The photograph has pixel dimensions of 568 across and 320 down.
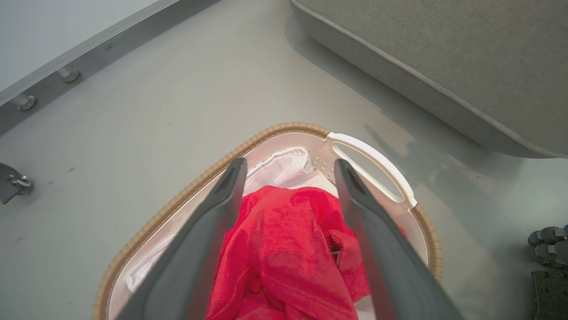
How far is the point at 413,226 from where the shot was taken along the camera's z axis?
21.9 cm

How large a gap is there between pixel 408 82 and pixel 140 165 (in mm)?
490

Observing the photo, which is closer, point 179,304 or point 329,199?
point 179,304

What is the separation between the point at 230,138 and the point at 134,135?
18.4 centimetres

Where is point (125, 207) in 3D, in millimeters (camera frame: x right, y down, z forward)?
(-262, 91, 351)

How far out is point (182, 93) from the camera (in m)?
0.449

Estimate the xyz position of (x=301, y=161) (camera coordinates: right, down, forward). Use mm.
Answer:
(24, 11, 284)

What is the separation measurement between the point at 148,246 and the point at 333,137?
0.220 m

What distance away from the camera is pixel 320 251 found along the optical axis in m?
0.189

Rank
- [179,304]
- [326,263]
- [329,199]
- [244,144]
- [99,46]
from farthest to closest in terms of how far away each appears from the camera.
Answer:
[99,46] → [244,144] → [329,199] → [326,263] → [179,304]

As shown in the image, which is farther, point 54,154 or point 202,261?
point 54,154

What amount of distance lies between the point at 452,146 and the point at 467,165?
4.3 cm

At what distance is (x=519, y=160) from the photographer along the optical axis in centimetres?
40.8

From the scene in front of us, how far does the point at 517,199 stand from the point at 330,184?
375 millimetres

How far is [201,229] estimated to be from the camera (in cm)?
6.8

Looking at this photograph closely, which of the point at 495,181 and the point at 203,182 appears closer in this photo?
the point at 203,182

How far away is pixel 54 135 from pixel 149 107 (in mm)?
188

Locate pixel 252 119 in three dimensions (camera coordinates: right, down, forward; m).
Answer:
(-0.062, -0.066, 0.427)

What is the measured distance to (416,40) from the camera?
0.300 meters

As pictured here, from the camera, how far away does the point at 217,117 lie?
42.7 centimetres

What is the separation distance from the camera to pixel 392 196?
9.12 inches

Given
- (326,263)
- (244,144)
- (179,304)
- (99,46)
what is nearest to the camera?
(179,304)

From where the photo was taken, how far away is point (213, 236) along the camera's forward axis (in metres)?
0.070
